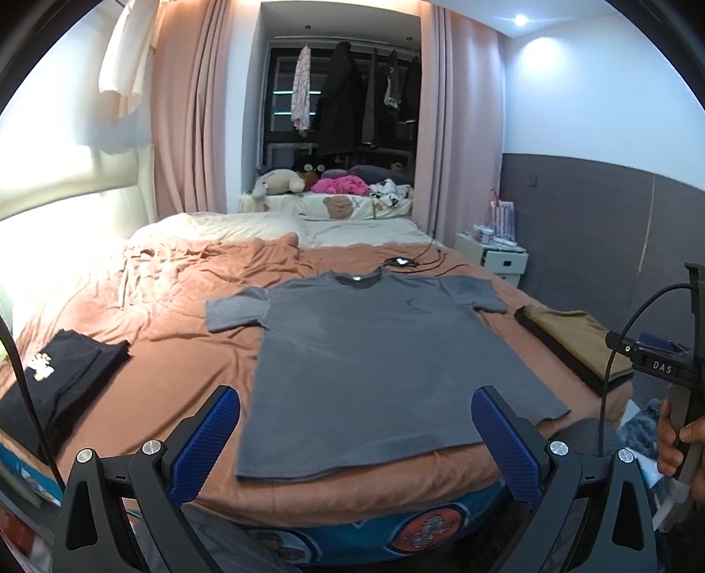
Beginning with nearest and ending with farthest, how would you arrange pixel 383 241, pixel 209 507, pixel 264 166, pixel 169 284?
pixel 209 507
pixel 169 284
pixel 383 241
pixel 264 166

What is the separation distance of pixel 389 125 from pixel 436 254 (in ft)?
5.902

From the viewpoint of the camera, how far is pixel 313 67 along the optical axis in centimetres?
212.5

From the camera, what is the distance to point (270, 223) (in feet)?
4.236

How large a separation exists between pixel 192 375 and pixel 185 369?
0.094ft

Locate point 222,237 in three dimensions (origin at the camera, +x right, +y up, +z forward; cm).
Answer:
(-57.5, 22.7, 114.1)

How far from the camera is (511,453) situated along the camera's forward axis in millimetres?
68

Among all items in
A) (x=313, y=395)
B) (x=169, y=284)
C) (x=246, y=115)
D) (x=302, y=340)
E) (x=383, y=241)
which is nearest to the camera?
(x=313, y=395)

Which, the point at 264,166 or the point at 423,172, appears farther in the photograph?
the point at 264,166

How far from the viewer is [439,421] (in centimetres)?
35.8

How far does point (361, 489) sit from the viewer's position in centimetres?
26.9

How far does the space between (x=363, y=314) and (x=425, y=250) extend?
638 millimetres

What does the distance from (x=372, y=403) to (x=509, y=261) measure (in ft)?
5.446

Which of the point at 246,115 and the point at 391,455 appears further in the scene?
the point at 246,115

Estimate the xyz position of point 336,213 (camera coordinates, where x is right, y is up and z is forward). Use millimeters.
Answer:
(-108, 496, 1868)

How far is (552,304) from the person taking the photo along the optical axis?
4.857 feet

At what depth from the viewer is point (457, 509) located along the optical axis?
1.099 ft

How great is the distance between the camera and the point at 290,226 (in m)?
1.319

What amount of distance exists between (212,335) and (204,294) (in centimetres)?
26.5

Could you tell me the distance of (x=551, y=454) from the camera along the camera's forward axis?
0.055 metres

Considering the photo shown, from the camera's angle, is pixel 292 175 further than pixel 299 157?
No

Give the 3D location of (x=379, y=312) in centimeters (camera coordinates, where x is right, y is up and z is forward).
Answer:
(6.7, -6.4, 69.5)

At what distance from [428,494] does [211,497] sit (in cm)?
27.5
